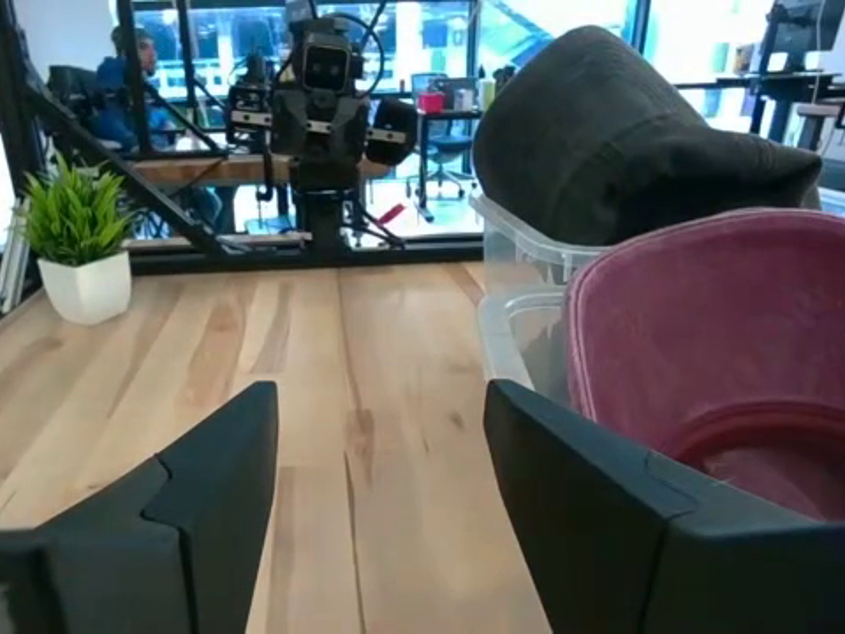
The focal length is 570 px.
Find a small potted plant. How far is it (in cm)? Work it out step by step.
Position in the image: (78, 222)
Endpoints: (73, 167), (78, 322)
Apparent size = sqrt((78 - 73)^2 + (322 - 167)^2) = 155 px
Real size: about 15.7 cm
Depth = focal length * real size / apparent size = 570 * 15.7 / 155 = 57.7 cm
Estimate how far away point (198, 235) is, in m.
0.740
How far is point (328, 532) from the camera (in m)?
0.322
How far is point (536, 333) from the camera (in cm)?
23.5
